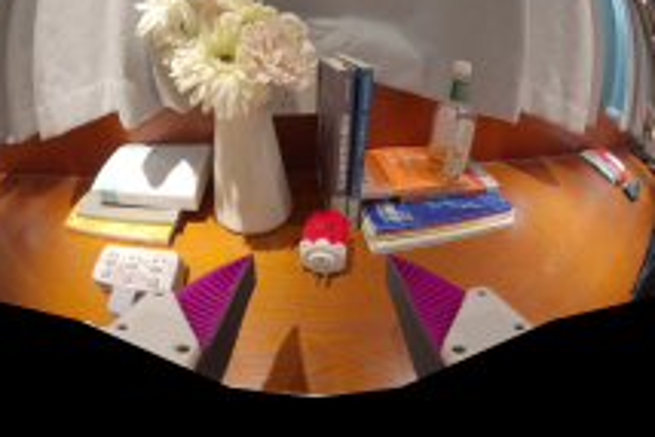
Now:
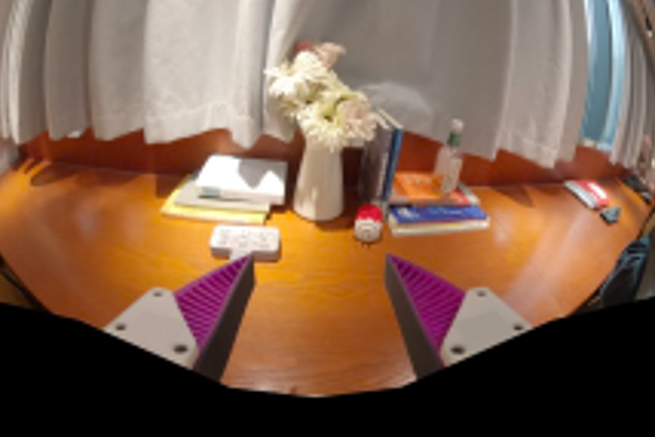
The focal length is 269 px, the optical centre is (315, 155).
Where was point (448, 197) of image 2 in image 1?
[455, 181]
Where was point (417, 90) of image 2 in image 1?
[395, 25]
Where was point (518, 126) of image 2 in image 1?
[537, 78]
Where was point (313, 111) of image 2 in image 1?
[197, 48]
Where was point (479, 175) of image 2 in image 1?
[489, 148]
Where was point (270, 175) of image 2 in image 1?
[183, 167]
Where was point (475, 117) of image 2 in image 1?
[487, 60]
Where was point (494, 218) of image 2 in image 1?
[518, 206]
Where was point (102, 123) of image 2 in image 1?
[14, 124]
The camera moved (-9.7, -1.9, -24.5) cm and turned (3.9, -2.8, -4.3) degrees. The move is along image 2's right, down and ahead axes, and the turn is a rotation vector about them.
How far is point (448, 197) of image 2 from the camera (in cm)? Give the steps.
Same point in image 1: (455, 181)
Lens distortion: too large to triangulate
Depth by eye ≈ 65.3 cm
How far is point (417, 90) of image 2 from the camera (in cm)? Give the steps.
Same point in image 1: (395, 25)
Lens distortion: too large to triangulate
Depth by eye ≈ 70.4 cm
